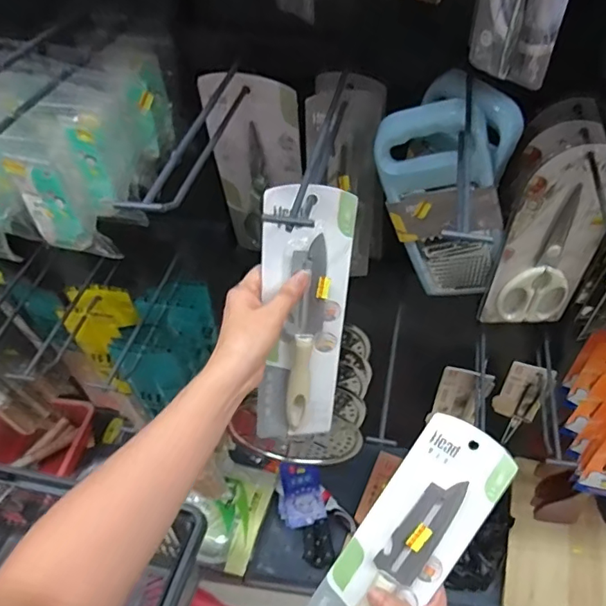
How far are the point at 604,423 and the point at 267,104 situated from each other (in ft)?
2.079

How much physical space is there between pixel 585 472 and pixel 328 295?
1.804ft

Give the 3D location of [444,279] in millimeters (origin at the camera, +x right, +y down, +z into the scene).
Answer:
(204, -32, 710)

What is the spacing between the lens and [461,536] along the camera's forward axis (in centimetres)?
40.5

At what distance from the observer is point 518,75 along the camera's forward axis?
1.276ft

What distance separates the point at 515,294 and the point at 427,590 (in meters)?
0.409

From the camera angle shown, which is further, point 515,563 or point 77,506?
point 515,563

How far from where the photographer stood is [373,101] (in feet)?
2.046

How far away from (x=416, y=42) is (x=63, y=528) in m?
0.700

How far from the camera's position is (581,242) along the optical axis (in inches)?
23.56

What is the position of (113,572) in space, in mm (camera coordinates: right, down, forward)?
(-141, 202, 373)

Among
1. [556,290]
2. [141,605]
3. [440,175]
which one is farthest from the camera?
[141,605]

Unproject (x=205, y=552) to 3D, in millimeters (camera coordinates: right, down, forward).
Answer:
(-241, 624, 1225)

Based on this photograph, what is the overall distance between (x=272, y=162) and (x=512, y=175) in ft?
1.011

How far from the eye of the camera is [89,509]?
0.380m

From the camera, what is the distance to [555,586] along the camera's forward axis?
3.770ft

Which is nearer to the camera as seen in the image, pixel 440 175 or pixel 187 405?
pixel 187 405

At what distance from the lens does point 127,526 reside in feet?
1.273

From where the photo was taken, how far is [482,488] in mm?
408

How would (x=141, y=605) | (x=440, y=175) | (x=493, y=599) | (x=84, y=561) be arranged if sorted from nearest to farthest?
(x=84, y=561) < (x=440, y=175) < (x=141, y=605) < (x=493, y=599)

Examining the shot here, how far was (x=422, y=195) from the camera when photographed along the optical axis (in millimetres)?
606

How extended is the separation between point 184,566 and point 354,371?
40.0 centimetres

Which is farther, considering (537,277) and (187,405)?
(537,277)
